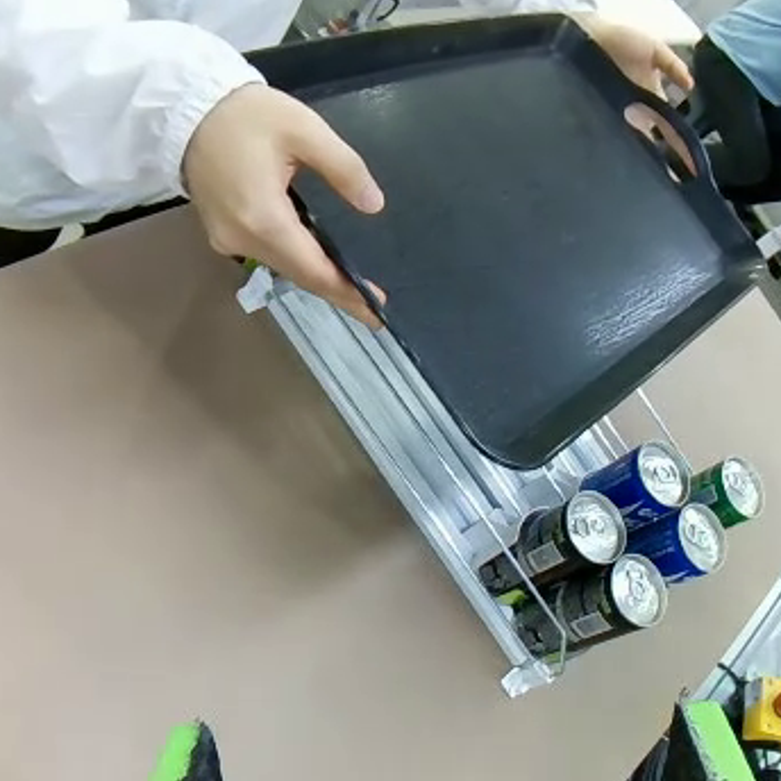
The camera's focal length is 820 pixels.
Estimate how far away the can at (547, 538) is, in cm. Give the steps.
True size ≈ 4.8 cm
Opposite edges: (538, 512), (561, 578)
Size in the image = √((561 − 538)² + (578 − 512)²) = 70 px
Depth = focal length × true size / size in the image = 820 × 4.8 / 70 = 56.2 cm
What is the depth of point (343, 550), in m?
0.59
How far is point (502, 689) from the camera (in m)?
0.61
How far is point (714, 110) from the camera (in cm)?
225.0
